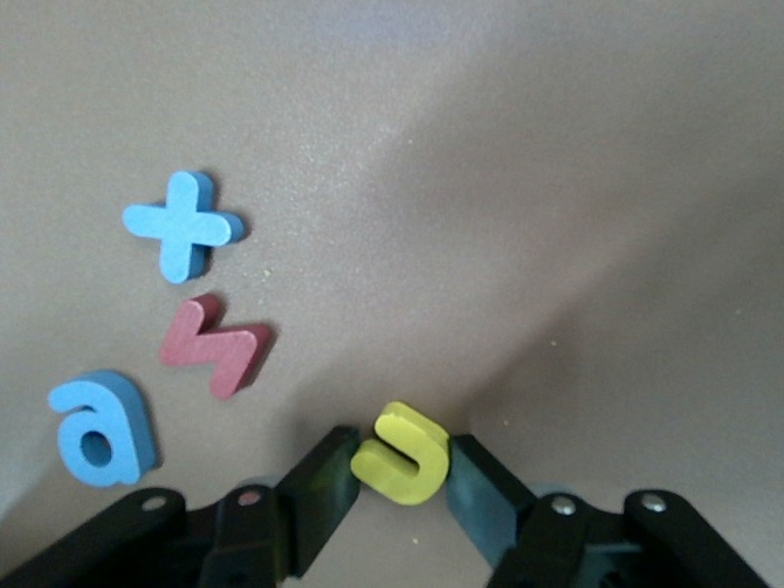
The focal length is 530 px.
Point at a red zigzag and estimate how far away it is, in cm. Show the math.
Pixel: (209, 344)
Edges: (173, 322), (257, 369)
Apparent size = √((257 − 173)² + (369 − 322)²) = 96 px
Real size ≈ 2.6 cm
Depth = focal length × real size / apparent size = 530 × 2.6 / 96 = 14.4 cm
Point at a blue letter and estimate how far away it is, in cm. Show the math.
Pixel: (99, 426)
Edges: (91, 373), (115, 484)
Apparent size = √((115 − 91)² + (484 − 373)²) = 114 px
Real size ≈ 3.4 cm
Depth = focal length × real size / apparent size = 530 × 3.4 / 114 = 15.8 cm
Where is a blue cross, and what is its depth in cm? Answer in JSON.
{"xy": [181, 224], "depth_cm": 14.0}
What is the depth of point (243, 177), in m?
0.145
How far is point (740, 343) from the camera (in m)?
0.138
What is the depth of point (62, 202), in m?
0.152
